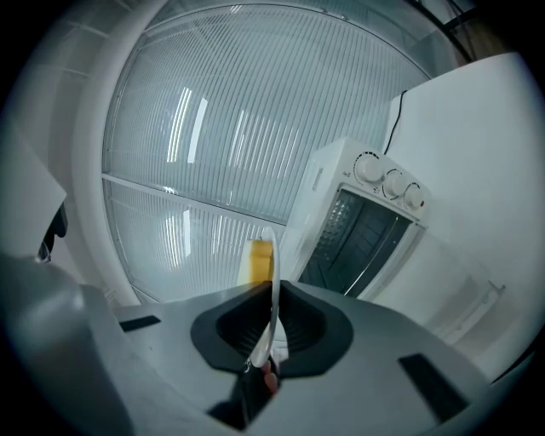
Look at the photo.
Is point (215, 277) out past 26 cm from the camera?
Yes.
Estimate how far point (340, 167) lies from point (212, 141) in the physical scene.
The Euclidean distance from point (212, 141) to point (340, 167) measures 45.0 cm.
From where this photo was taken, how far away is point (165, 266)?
The depth of point (165, 266) is 63.3 cm.
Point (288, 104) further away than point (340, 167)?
Yes.
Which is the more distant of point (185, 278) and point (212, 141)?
Of the two, point (185, 278) and point (212, 141), the farther is point (185, 278).
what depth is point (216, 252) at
The distance from the camera to point (216, 252) is 57.0 cm.
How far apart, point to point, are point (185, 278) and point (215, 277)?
Point (185, 278) and point (215, 277) are 22.7 cm apart.
